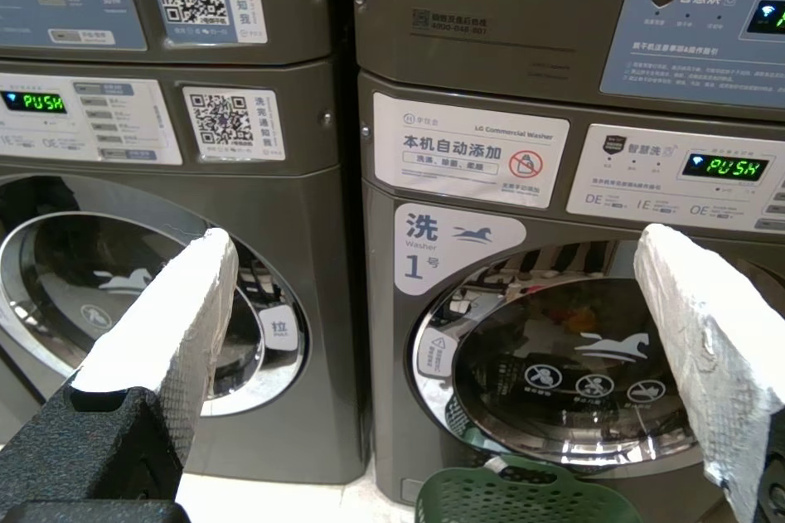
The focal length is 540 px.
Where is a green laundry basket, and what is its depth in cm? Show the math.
Position in the image: (524, 507)
Endpoints: (415, 503), (632, 503)
Size in the image = 632 - 415 = 217 px
Real size ≈ 36.7 cm
Distance from the camera = focal length · real size / size in the image = 540 · 36.7 / 217 = 91.3 cm
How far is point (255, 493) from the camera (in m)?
1.227
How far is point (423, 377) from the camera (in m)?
0.836
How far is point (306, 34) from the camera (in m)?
0.529
